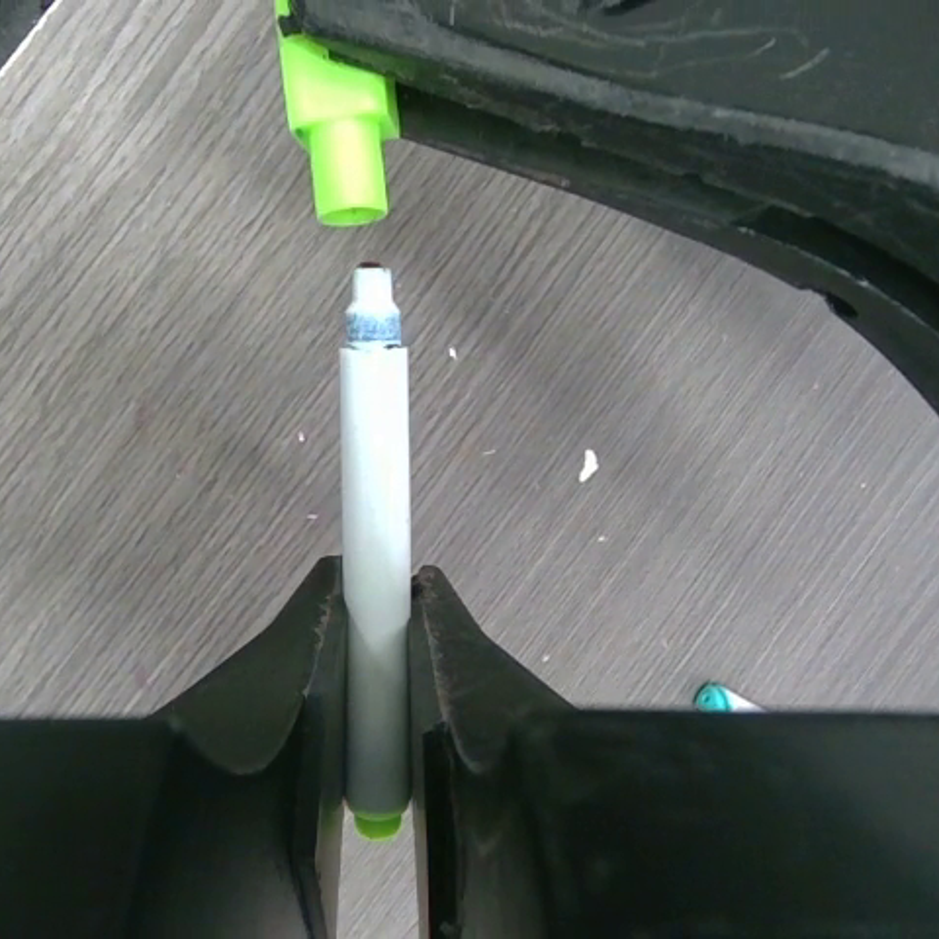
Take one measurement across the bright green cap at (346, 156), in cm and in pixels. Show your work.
Physical size ≈ 1.9 cm
Endpoints: (336, 63), (354, 224)
Apparent size = √((354 - 336)² + (224 - 63)²) = 162 px
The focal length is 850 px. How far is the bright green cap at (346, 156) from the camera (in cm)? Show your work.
Depth = focal length × physical size / apparent size = 850 × 1.9 / 162 = 10.0 cm
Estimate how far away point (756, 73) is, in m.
0.091
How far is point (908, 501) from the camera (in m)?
0.338
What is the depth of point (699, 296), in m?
0.269
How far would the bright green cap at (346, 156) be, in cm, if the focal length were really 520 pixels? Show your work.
Depth = focal length × physical size / apparent size = 520 × 1.9 / 162 = 6.1 cm
